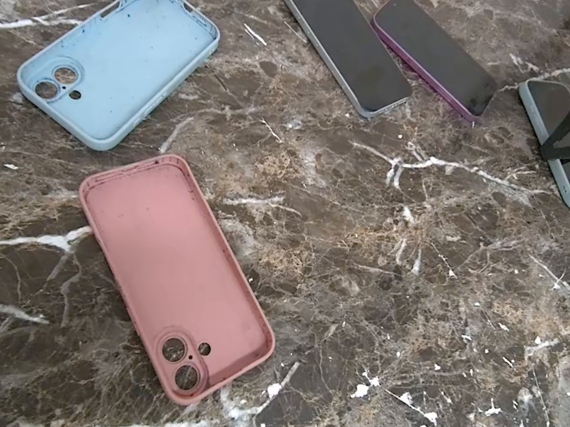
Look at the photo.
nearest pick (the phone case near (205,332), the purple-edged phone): the phone case
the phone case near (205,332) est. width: 7.5 centimeters
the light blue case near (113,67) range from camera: 29.6 centimeters
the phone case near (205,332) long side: 15.3 centimeters
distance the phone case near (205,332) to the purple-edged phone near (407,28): 36.5 centimeters
